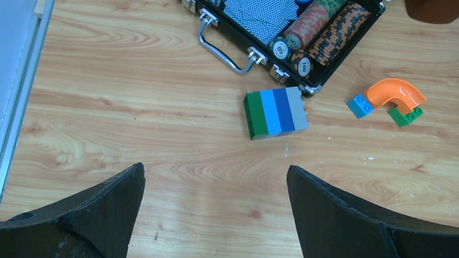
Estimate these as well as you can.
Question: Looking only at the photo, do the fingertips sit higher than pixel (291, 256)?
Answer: Yes.

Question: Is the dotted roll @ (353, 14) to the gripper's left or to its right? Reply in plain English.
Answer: The answer is right.

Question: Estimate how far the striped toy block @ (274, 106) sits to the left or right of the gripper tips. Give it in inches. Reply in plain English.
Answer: Just about 3.1 inches to the right.

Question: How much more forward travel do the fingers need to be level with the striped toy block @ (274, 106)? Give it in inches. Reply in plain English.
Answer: That'd be 7.1 inches.

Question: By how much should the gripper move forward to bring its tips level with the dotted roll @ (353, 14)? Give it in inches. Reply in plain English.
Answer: 12.3 inches forward.

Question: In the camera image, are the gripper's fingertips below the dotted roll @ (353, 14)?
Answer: Yes.

